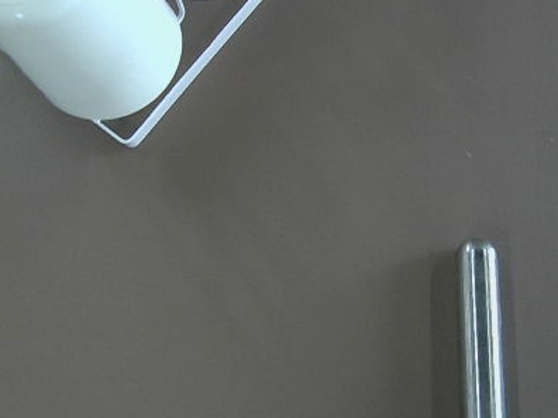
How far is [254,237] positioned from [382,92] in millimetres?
116

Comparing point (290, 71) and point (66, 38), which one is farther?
point (290, 71)

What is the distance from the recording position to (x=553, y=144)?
1.261 feet

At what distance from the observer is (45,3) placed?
236 millimetres

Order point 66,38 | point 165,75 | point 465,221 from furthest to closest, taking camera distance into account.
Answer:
point 465,221
point 165,75
point 66,38

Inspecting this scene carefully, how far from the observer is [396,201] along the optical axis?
38.5cm

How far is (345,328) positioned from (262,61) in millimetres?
167

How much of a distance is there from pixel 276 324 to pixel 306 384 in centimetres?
3.8

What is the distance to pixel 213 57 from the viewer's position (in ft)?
1.305

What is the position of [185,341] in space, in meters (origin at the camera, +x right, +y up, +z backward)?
(-0.053, -0.075, -0.383)

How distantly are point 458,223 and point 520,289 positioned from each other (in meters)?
0.052

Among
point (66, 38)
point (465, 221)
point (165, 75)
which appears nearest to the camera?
point (66, 38)

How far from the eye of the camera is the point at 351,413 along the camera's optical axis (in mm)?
375

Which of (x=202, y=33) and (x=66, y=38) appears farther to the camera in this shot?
(x=202, y=33)

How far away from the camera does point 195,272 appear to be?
0.387m

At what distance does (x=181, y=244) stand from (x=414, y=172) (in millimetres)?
144

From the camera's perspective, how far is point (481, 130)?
15.24 inches

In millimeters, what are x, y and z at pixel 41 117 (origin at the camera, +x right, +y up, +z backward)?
(-141, 55, -398)

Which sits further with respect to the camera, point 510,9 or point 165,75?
point 510,9

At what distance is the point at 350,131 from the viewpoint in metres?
0.390

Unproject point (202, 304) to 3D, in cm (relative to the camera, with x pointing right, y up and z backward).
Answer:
(-4.4, -5.5, -38.5)

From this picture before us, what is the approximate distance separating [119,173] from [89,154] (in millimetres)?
21

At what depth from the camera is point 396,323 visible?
379mm
